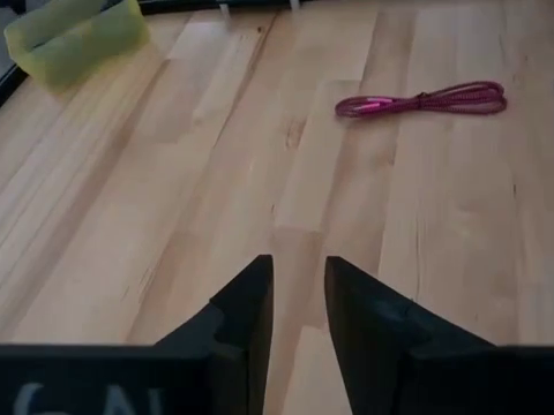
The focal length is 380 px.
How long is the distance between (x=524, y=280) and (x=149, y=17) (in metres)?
0.63

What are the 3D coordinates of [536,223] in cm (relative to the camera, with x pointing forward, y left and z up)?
(29.0, -20.0, -1.2)

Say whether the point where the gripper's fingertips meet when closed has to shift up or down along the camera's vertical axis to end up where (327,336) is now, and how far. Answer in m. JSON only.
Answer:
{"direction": "down", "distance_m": 0.075}

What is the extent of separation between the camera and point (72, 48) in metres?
0.52

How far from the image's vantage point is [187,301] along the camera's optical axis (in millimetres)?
312

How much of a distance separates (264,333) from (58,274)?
0.34m

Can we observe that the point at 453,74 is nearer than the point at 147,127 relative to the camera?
Yes

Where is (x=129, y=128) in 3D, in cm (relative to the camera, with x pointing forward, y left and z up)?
(45.6, 18.1, 9.7)

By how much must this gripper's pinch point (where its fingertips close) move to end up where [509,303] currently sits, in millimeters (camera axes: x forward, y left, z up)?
(153, -155, -48)

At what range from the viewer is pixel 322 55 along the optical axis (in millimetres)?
456

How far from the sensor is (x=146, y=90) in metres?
0.49

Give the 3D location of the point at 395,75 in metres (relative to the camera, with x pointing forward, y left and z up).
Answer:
(0.411, -0.129, 0.144)

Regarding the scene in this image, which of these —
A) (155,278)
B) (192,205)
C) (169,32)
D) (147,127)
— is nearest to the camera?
(155,278)

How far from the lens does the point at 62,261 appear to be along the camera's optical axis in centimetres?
36.3

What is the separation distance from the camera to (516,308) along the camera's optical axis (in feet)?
0.85

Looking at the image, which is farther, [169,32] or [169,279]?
[169,32]

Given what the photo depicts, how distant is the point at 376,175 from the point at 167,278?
0.21 m

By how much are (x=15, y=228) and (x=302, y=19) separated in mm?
441

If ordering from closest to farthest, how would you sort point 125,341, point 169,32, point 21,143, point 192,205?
point 125,341, point 192,205, point 21,143, point 169,32

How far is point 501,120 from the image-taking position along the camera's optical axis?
35.1 centimetres

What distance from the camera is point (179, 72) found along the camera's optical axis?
1.643 feet

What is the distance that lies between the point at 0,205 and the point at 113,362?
1.653ft

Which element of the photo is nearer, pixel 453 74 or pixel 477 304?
pixel 477 304

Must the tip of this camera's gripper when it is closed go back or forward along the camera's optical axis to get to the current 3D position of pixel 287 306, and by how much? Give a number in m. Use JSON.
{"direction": "forward", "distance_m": 0.184}

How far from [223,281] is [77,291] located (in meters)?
0.14

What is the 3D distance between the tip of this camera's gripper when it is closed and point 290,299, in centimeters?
19.3

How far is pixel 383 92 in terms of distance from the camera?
1.312 feet
